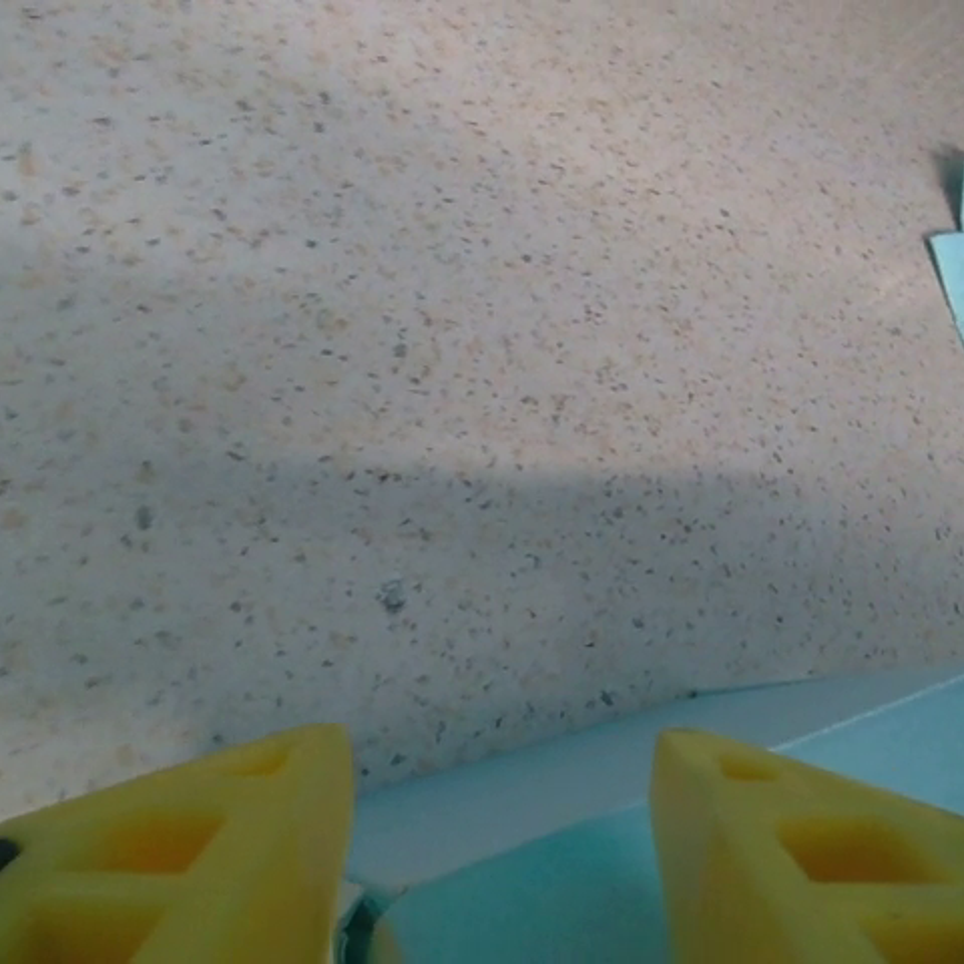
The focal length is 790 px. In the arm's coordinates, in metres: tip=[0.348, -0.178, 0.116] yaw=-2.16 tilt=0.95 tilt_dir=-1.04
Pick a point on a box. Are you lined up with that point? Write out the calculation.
Box: at (541, 884)
Spot straight below the gripper: (264, 763)
Gap right in the picture ≈ 0.004 m
Gap up in the picture ≈ -0.013 m
Picture right, in the arm's axes = (cos(yaw), sin(yaw)) = (cos(-2.16), sin(-2.16)) = (-0.556, -0.831)
Picture up, in the arm's axes = (-sin(yaw), cos(yaw)) = (0.831, -0.556)
Move = gap right × picture right + gap up × picture up = 0.004 × (-0.556, -0.831) + (-0.013) × (0.831, -0.556) = (-0.013, 0.004) m
Goal = tip + move = (0.348, -0.178) + (-0.013, 0.004) = (0.335, -0.174) m
Distance to move = √((-0.013)² + 0.004²) = 0.014 m
Lined up (within 0.02 m)? 0.014 < 0.02, so yes
